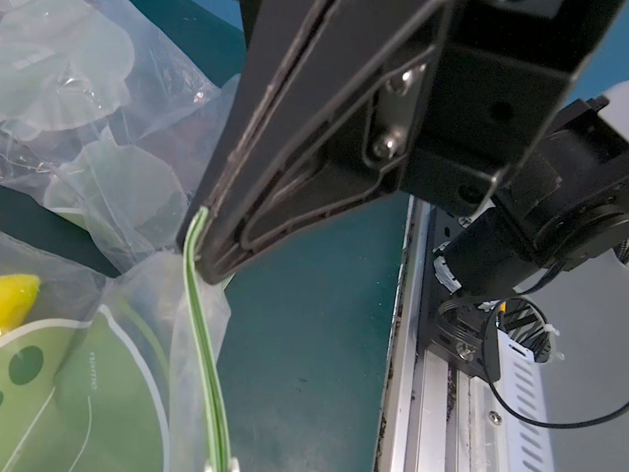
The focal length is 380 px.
Question: In this image, which is closer: the point at (599, 395) or the point at (5, 306)?
Answer: the point at (5, 306)

Question: In this picture, how far from the camera is the point at (43, 88)? A rough figure will do.
Answer: About 0.22 metres.

Question: The point at (565, 89) vs the point at (283, 402): is the first one farther from the camera? (Y/N)
Answer: N

Question: What is the distance between the camera and the point at (316, 371)? A rough figure will do.
Answer: 0.26 metres.

Question: Does the point at (273, 11) fall at a range of less than 0.05 metres from the camera? (Y/N)
Answer: N

Question: If you stretched a string from the point at (599, 395) straight to the point at (565, 89), how long would it be? A rough figure will do.
Answer: Roughly 0.37 metres in a straight line.

